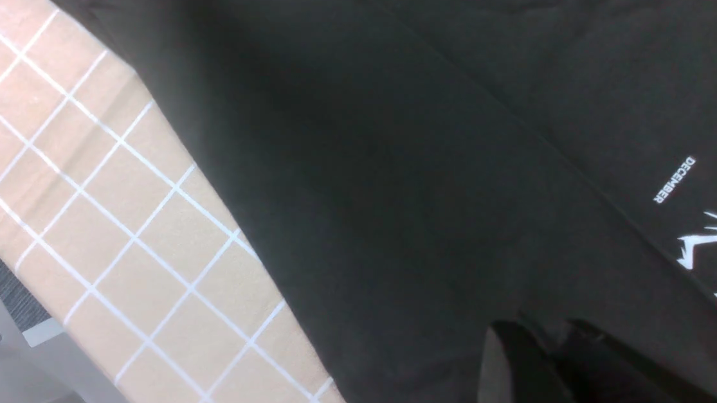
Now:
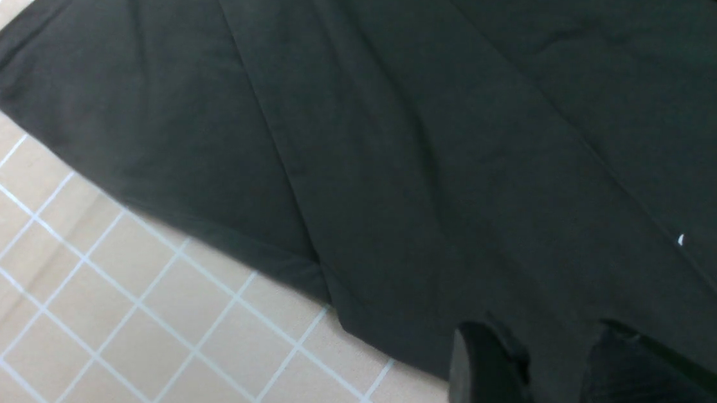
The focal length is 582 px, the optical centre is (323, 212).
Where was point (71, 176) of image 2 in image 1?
[104, 54]
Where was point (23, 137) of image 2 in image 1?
[54, 12]
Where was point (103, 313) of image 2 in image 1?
[140, 197]
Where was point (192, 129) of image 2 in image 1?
[230, 6]
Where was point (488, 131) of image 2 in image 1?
[555, 11]
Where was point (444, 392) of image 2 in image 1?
hidden
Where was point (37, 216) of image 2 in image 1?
[71, 96]
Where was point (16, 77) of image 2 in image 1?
out of view
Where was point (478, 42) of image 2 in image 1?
out of view
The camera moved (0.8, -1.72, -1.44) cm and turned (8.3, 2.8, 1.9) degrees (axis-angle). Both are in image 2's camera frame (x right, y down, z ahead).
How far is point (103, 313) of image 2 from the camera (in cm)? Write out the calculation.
In image 1: (140, 197)
Lens distortion: small
Without the rotation = (140, 197) rotated by (-8.3, -2.8, -1.9) degrees = (108, 289)
Disparity in y = 289 − 313 = -24 px
Pixels from centre = 289 − 212 = 77 px
Depth = (focal length × move down − pixels from centre × move ahead) ÷ disparity = (582 × (-1.72) − 77 × (-1.44)) ÷ (-24) = (-1001.04 − (-110.88)) ÷ (-24) = -890.16 ÷ (-24) = 37.1 cm
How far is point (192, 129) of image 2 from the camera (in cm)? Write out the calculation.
In image 1: (230, 6)
Lens distortion: small
Without the rotation = (230, 6) rotated by (-8.3, -2.8, -1.9) degrees = (200, 99)
Disparity in y = 99 − 129 = -30 px
Pixels from centre = 99 − 212 = -113 px
Depth = (focal length × move down − pixels from centre × move ahead) ÷ disparity = (582 × (-1.72) − (-113) × (-1.44)) ÷ (-30) = (-1001.04 − 162.72) ÷ (-30) = -1163.76 ÷ (-30) = 38.8 cm
